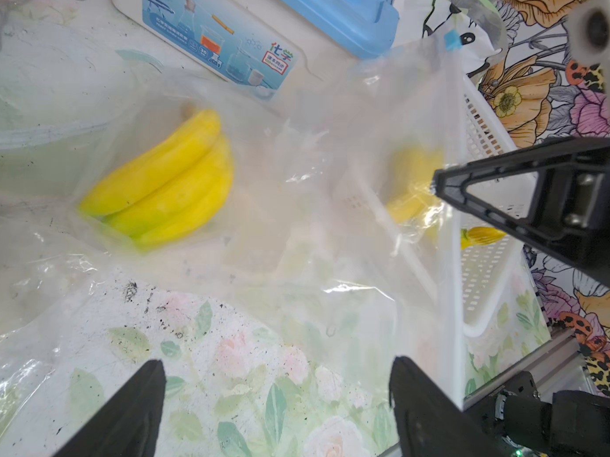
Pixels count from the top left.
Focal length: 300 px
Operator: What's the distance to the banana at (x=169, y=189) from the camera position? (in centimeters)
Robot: 27.5 centimeters
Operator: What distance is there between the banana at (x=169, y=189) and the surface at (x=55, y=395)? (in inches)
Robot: 7.6 inches
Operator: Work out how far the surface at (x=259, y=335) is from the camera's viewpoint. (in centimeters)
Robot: 34.9 centimeters
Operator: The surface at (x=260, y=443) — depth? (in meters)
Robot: 0.324 meters
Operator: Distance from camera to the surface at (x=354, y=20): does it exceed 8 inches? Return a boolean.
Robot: True
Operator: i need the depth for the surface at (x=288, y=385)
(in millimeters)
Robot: 354 millimeters
